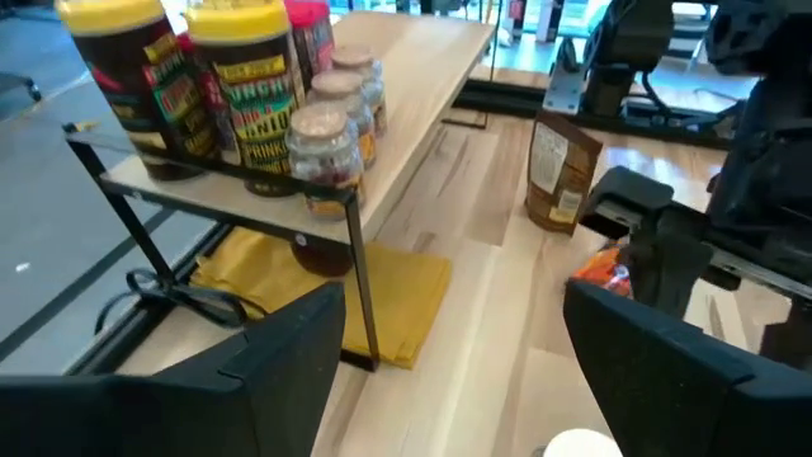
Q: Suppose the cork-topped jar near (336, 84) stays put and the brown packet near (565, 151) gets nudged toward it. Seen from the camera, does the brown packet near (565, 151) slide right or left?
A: Left
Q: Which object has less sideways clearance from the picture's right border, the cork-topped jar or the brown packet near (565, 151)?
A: The brown packet
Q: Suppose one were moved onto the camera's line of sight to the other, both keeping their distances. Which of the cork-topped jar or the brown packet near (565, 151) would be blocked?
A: The brown packet
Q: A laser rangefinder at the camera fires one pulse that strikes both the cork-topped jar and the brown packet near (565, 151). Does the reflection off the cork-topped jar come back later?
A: No
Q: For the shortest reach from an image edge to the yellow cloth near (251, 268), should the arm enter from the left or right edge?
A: Left
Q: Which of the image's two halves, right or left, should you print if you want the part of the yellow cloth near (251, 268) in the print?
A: Left
